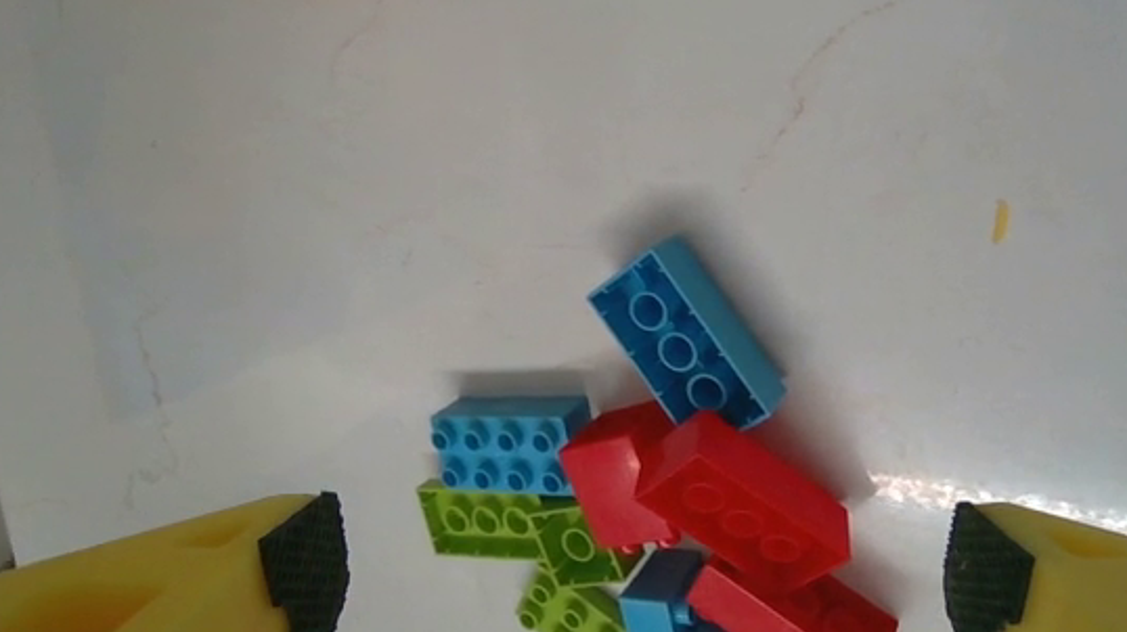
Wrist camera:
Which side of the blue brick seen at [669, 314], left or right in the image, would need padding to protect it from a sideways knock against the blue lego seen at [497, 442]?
left
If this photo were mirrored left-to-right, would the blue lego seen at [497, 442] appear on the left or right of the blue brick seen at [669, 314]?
right
